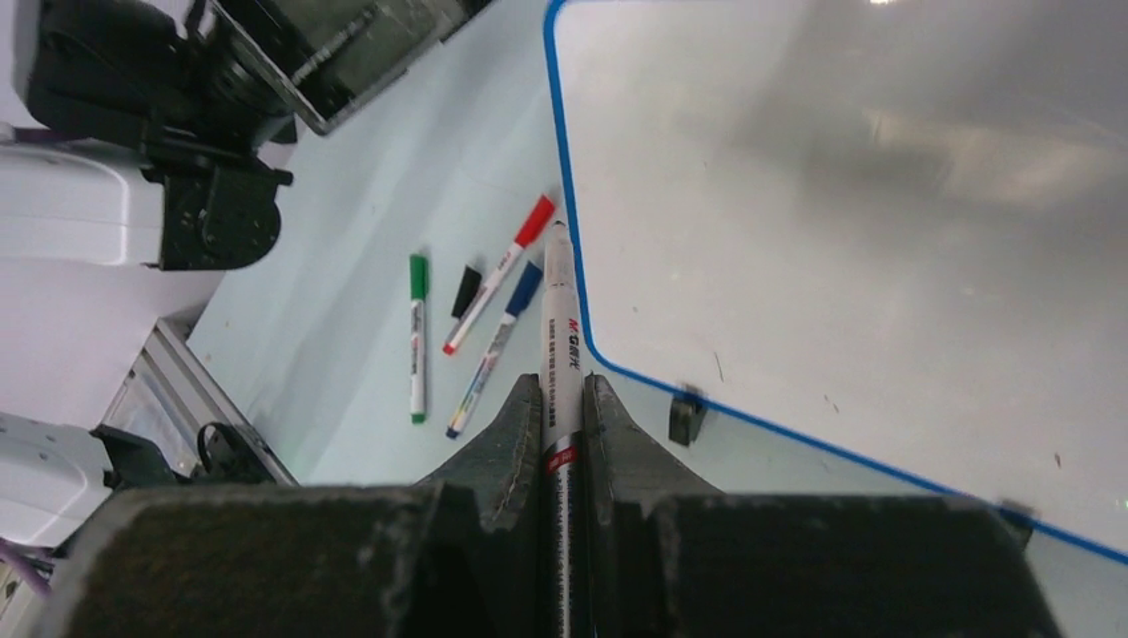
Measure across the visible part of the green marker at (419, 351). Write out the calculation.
True size ≈ 14.0 cm
Opposite edges: (419, 254), (419, 423)
Size in the image = 423 − 254 = 169 px
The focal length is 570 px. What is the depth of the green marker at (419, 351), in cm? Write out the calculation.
Depth = focal length × true size ÷ size in the image = 570 × 14.0 ÷ 169 = 47.2 cm
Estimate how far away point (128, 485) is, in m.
0.38
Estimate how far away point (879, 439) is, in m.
0.27
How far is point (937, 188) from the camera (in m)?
0.19
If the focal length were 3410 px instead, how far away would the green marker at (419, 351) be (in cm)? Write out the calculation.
Depth = focal length × true size ÷ size in the image = 3410 × 14.0 ÷ 169 = 282.5 cm
